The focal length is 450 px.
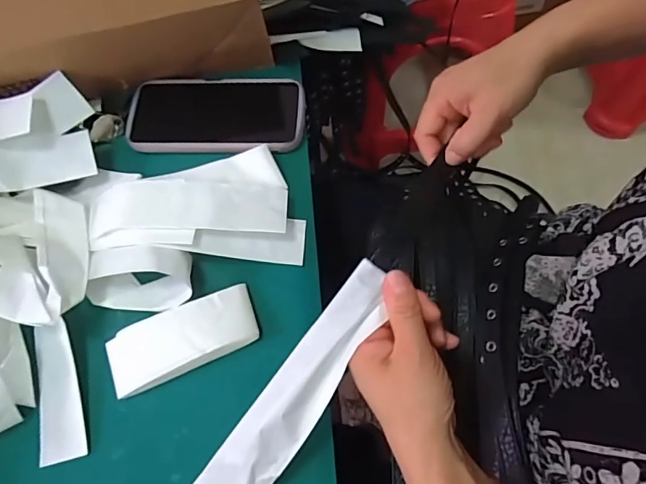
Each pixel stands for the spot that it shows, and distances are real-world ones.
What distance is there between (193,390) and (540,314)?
29.6cm

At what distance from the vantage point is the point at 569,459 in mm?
232

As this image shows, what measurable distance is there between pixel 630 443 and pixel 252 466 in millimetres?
221

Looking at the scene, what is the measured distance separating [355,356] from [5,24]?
0.38m

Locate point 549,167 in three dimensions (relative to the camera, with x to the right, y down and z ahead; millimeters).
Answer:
(644, -211, 1290)

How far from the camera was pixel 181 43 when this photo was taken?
42.5cm

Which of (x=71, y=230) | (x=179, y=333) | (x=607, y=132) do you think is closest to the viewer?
(x=179, y=333)

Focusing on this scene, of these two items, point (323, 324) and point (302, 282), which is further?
point (302, 282)

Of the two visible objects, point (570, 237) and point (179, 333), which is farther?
point (570, 237)

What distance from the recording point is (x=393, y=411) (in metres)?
0.27

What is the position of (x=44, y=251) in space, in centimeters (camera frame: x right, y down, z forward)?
(-22.7, 0.8, 37.1)

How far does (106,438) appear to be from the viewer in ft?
1.15

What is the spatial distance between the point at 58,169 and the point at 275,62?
0.777 ft

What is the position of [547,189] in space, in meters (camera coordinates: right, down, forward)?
(0.649, -0.152, 1.318)

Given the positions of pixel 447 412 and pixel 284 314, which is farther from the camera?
pixel 284 314

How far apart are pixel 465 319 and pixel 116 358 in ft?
1.04

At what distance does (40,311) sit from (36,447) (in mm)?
106

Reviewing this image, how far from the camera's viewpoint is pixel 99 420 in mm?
354

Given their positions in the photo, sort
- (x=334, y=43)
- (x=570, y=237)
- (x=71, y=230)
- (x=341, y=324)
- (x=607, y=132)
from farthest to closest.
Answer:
(x=607, y=132)
(x=334, y=43)
(x=570, y=237)
(x=71, y=230)
(x=341, y=324)

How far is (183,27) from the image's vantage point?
400 mm

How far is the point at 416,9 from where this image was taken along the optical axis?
0.83m

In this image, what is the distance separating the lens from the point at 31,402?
36.1 cm

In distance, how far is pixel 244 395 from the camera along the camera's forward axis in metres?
0.35
